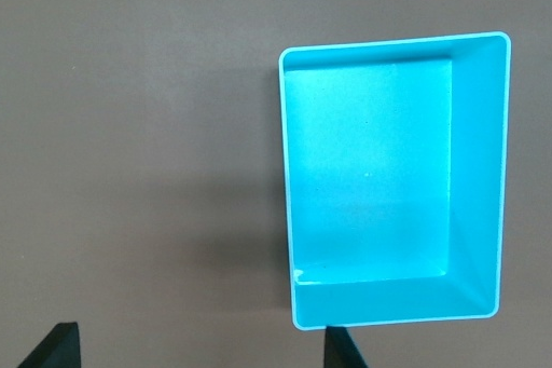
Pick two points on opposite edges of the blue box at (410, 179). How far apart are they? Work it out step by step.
True size ≈ 25.1 cm
Opposite edges: (286, 186), (504, 175)
Apparent size = √((504 - 286)² + (186 - 175)²) = 218 px
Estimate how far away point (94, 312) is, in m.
0.59
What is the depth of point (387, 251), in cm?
57.2
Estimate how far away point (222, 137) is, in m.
0.55
